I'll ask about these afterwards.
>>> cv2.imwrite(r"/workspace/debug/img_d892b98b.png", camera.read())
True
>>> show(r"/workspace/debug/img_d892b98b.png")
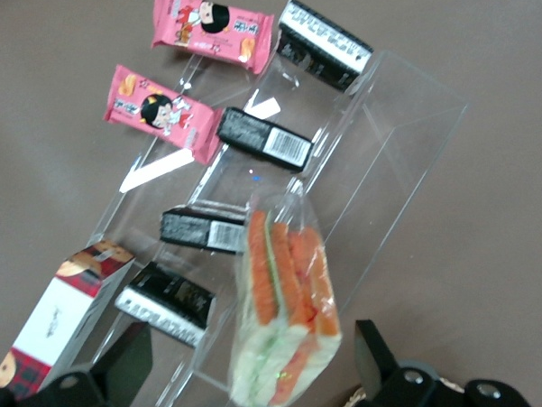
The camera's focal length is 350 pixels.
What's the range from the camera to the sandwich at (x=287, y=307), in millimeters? 170 mm.
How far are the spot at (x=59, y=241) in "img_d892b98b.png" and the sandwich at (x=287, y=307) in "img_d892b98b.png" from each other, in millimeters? 360 mm.
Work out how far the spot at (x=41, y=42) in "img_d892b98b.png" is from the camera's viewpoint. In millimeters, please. 401 mm.
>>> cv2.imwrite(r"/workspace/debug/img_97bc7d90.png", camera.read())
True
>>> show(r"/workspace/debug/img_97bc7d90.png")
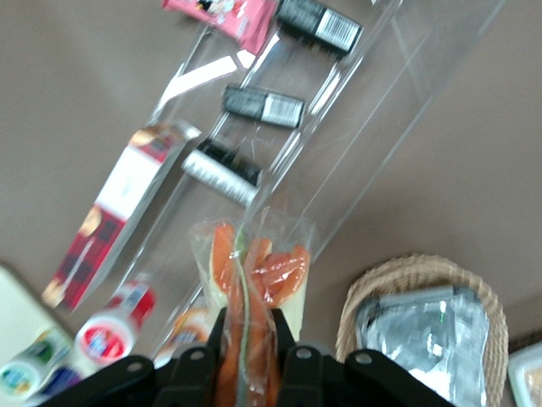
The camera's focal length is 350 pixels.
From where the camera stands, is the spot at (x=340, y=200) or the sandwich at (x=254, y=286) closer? The sandwich at (x=254, y=286).
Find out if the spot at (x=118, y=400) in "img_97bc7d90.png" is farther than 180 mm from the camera No.
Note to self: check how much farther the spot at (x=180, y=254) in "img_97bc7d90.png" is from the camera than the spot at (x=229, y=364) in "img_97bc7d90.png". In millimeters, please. 391 mm.
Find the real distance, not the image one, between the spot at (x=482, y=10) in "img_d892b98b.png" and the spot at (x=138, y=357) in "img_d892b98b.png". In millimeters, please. 487 mm.
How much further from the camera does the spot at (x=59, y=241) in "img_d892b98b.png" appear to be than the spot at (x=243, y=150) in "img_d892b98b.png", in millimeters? 142 mm.
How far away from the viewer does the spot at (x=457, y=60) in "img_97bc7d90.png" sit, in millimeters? 427 mm.
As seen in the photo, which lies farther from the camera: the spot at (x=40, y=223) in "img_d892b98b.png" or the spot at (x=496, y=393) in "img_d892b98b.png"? The spot at (x=40, y=223) in "img_d892b98b.png".
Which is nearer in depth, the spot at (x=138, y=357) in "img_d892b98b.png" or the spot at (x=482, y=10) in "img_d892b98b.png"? The spot at (x=138, y=357) in "img_d892b98b.png".
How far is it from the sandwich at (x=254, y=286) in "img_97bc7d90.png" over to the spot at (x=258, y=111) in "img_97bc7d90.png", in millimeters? 202 mm.
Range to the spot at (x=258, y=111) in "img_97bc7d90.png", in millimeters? 317 mm.
